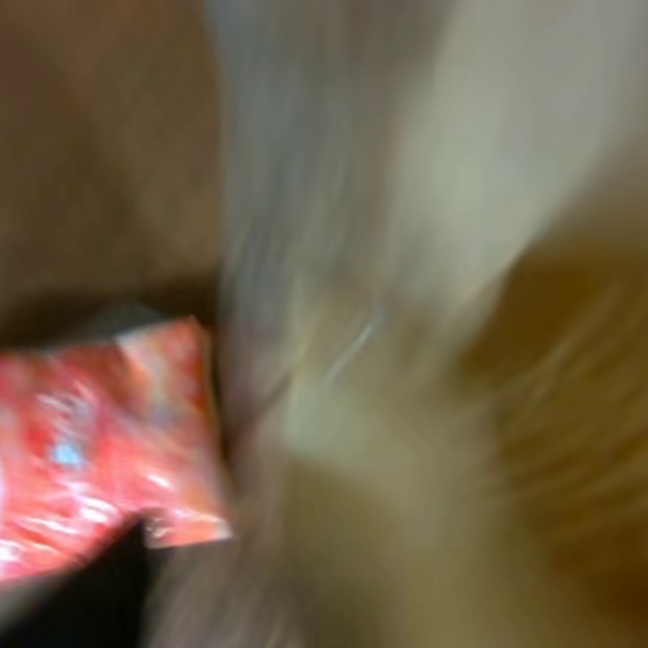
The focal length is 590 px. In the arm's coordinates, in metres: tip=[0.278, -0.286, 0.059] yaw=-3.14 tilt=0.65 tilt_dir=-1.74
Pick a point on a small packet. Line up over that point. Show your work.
Small packet: at (53, 443)
Where the gripper would land: (280, 498)
Offset right in the picture ≈ -0.056 m
Offset up in the picture ≈ 0.014 m
Picture right, in the arm's axes = (cos(yaw), sin(yaw)) = (cos(-3.14), sin(-3.14)) = (-1.000, -0.002)
Picture up, in the arm's axes = (-sin(yaw), cos(yaw)) = (0.002, -1.000)
Move = offset right × picture right + offset up × picture up = -0.056 × (-1.000, -0.002) + 0.014 × (0.002, -1.000) = (0.056, -0.014) m
Goal = tip + move = (0.278, -0.286) + (0.056, -0.014) = (0.334, -0.300) m
Distance to move = √(0.056² + (-0.014)²) = 0.058 m
Lined up to begin with (within 0.02 m)? 0.058 ≥ 0.02, so no
